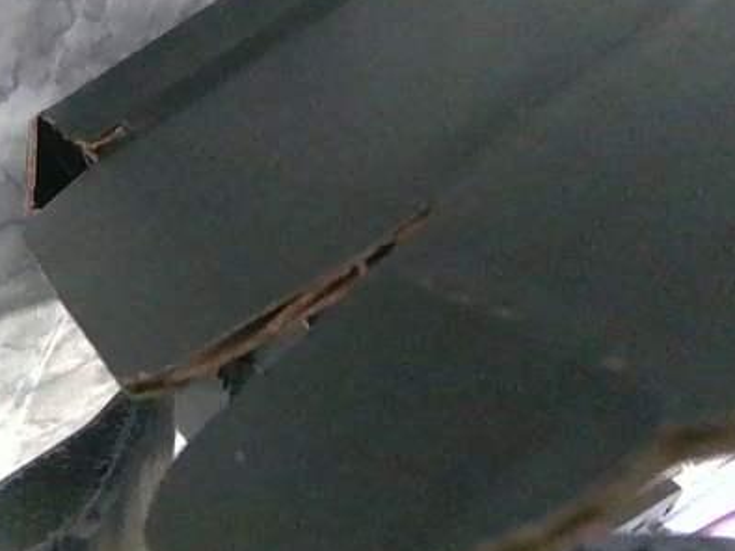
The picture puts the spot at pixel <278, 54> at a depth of 125 mm.
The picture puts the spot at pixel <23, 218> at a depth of 139 mm.
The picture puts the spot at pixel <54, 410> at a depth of 168 mm.
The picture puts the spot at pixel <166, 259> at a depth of 105 mm.
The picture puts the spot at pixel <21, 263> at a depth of 144 mm.
